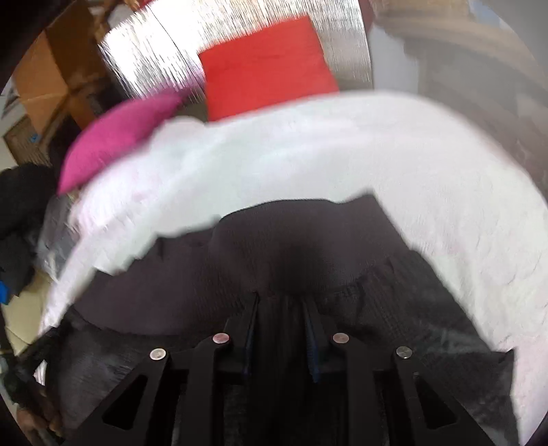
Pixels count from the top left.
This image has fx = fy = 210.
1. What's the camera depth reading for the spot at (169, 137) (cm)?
That's 37.9cm.
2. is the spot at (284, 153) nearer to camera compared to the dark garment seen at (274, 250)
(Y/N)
N.
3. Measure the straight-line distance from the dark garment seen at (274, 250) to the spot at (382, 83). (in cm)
About 88.8cm, straight-line.
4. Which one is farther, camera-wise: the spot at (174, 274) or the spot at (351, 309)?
Farther: the spot at (174, 274)
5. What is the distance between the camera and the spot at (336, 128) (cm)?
I'd say 29.1cm.
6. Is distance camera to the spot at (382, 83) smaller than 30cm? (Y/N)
N.
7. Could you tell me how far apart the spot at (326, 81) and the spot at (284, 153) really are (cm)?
Close to 37.2cm.
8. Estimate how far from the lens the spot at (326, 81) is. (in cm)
Approximately 44.2cm.
